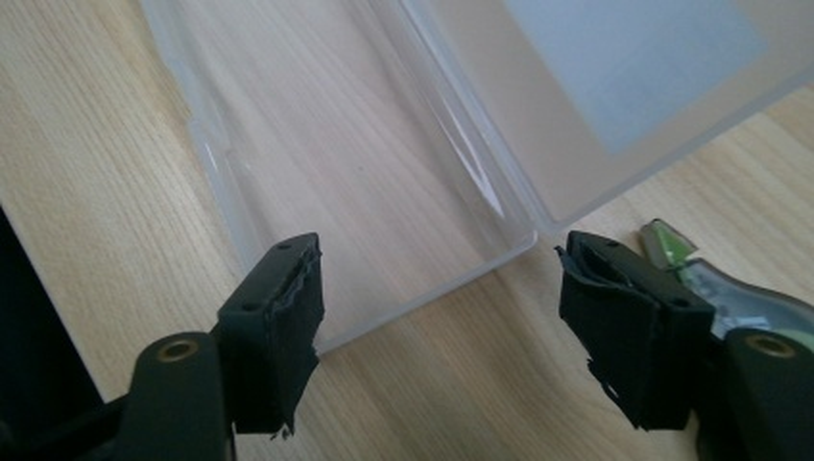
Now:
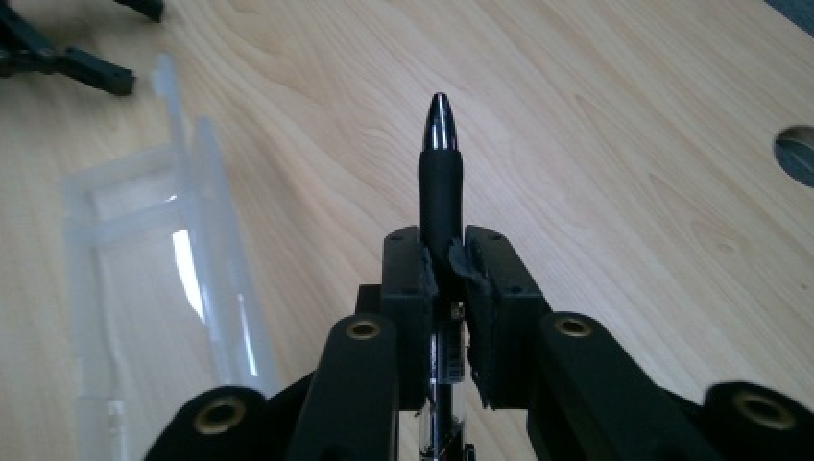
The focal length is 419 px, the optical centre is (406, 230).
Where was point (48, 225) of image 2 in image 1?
out of view
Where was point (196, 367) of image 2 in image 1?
[369, 98]
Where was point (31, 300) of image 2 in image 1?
[61, 31]
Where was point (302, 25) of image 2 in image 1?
out of view
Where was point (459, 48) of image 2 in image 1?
out of view
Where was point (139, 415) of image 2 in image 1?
[290, 175]
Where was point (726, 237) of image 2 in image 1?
out of view
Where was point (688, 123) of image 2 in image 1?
out of view
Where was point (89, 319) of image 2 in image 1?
[167, 49]
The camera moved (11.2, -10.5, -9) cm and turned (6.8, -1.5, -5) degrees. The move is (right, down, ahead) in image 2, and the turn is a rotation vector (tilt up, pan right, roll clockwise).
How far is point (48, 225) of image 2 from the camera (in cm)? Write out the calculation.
Match in image 1: out of view, so can't triangulate
Depth by eye ≈ 26.6 cm
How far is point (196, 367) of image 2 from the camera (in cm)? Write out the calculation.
Match in image 1: (369, 98)
Lens distortion: small
Corrected for the turn = (369, 98) rotated by (-6.8, 1.5, 5) degrees = (390, 149)
Shift in y = 149 − 367 = -218 px
Pixels from centre = 149 − 230 = -81 px
Depth = (focal length × move down − pixels from centre × move ahead) / shift = (419 × (-10.5) − (-81) × (-9)) / (-218) = (-4399.5 − 729) / (-218) = -5128.5 / (-218) = 23.5 cm
